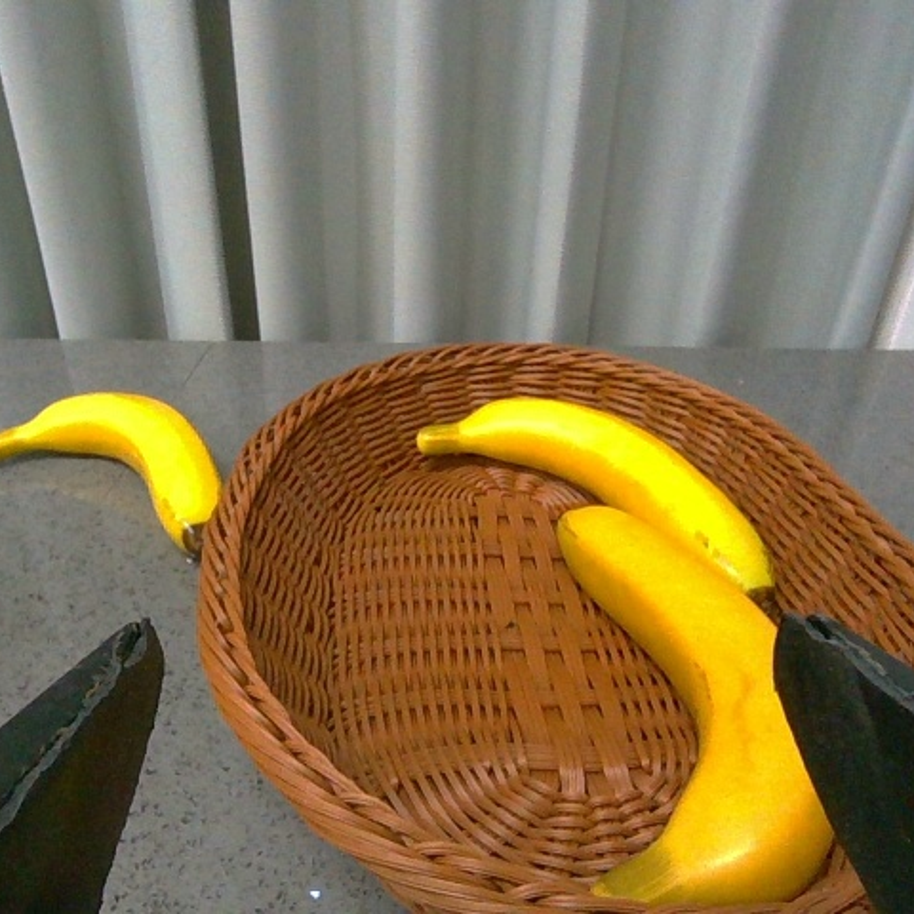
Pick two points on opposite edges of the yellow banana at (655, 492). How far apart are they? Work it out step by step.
True size ≈ 15.9 cm
Edges: (470, 413), (759, 537)
Size in the image = √((759 − 470)² + (537 − 413)²) = 314 px
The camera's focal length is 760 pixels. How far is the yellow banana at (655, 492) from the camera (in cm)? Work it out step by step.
Depth = focal length × true size / size in the image = 760 × 15.9 / 314 = 38.5 cm
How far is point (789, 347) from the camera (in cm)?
64.9
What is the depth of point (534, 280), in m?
0.633
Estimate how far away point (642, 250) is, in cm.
63.6
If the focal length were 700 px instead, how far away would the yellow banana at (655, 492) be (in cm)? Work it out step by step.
Depth = focal length × true size / size in the image = 700 × 15.9 / 314 = 35.4 cm
